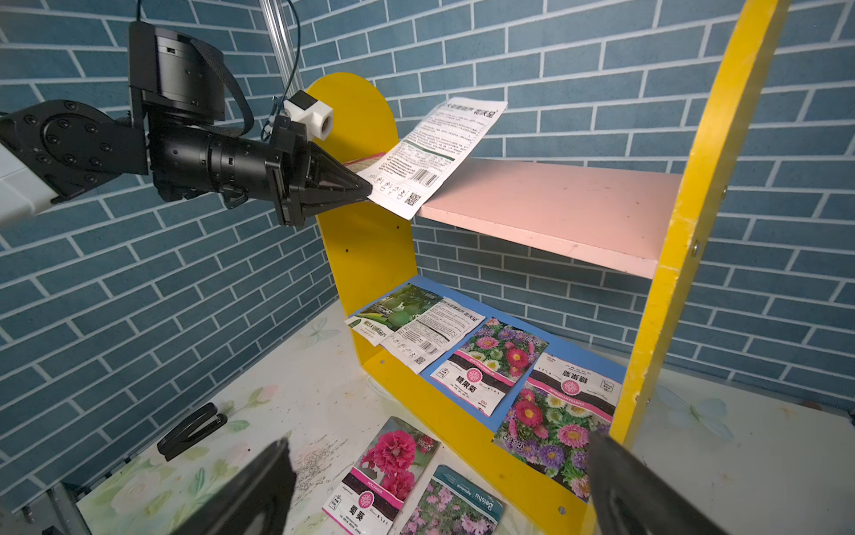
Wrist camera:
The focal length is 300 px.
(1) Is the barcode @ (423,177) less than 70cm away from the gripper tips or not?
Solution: yes
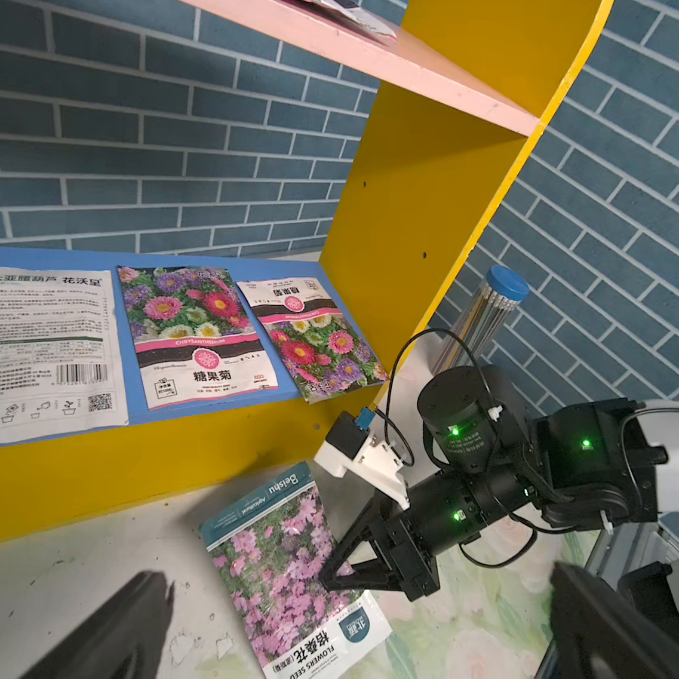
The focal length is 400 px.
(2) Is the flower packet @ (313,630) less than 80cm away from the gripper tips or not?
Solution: yes
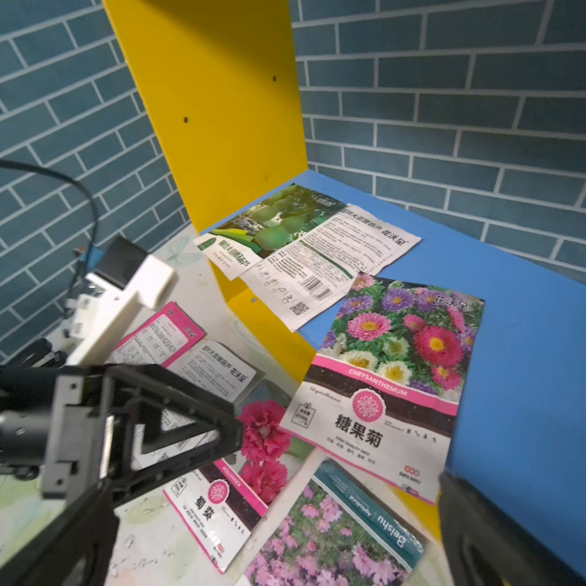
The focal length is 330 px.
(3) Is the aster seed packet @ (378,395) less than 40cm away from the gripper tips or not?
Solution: yes
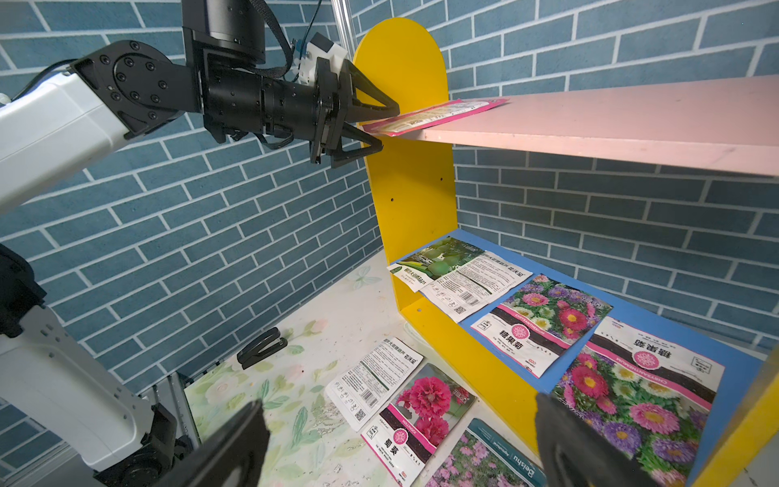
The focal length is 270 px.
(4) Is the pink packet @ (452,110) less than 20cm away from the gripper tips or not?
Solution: no
